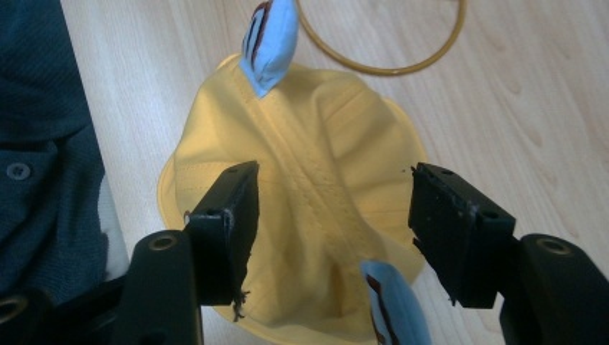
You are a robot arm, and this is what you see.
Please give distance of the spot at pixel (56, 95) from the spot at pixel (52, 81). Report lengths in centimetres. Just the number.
1.3
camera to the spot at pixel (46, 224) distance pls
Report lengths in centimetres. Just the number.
26.0
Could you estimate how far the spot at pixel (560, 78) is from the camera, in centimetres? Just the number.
28.6
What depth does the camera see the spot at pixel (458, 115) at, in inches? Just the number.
10.6
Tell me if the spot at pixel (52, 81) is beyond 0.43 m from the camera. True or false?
false
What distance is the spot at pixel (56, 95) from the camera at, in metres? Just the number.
0.283
